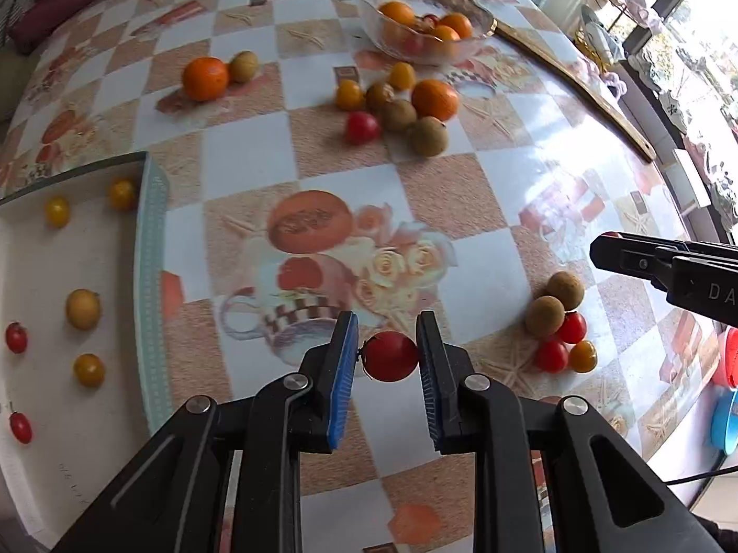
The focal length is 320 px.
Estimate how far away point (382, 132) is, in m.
0.227
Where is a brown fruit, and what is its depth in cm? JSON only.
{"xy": [562, 285], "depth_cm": 18.8}
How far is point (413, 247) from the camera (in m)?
0.199
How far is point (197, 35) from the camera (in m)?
0.241
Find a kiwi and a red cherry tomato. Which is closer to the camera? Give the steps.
Kiwi: at (429, 134), depth ≈ 20.7 cm
Red cherry tomato: at (388, 356), depth ≈ 11.4 cm
Comparison: 11.4 < 20.7
Closer: red cherry tomato
